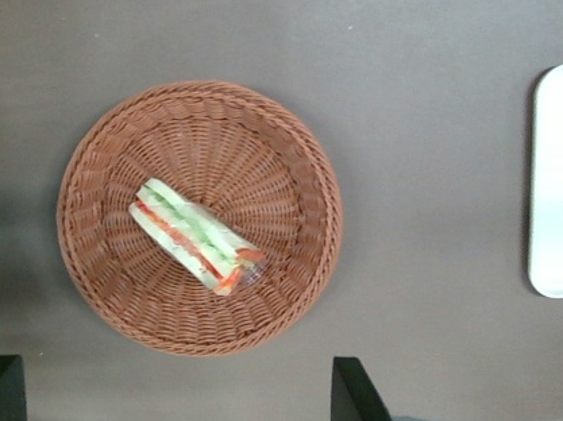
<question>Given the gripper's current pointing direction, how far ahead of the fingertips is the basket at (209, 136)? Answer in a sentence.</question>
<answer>Ignoring sideways offset, the basket at (209, 136) is ahead of the fingertips along the approach axis by 16.3 in.</answer>
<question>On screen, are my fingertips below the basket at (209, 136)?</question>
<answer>Yes.</answer>
